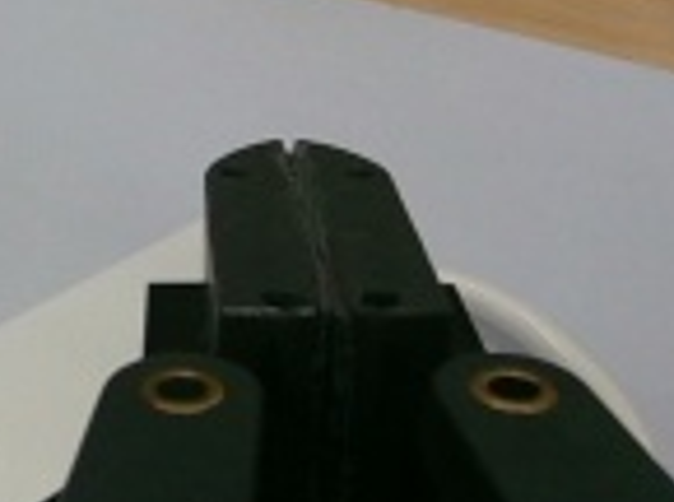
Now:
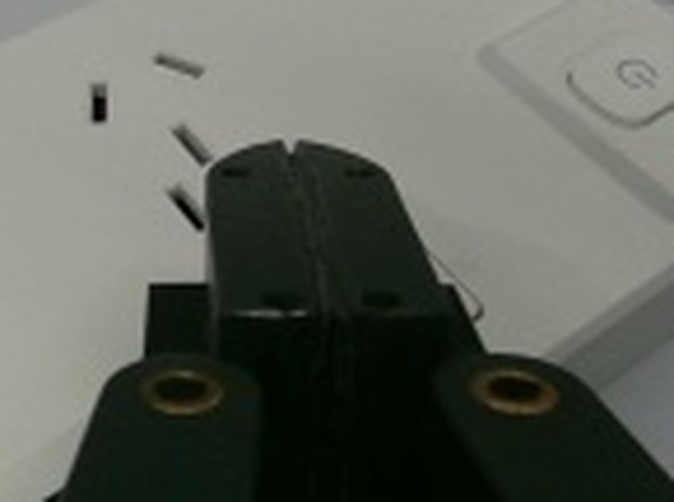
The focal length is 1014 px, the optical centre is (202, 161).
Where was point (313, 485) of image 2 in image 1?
on the gripper
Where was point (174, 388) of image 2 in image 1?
on the gripper
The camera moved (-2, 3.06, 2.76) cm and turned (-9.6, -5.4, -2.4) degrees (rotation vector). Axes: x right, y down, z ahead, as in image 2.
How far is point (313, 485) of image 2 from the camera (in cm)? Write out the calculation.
Match in image 1: it moves with the camera, so can't triangulate
Depth by eye ≈ 8.0 cm
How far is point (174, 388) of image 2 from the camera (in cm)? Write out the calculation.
Match in image 1: it moves with the camera, so can't triangulate
Depth by eye ≈ 7.4 cm
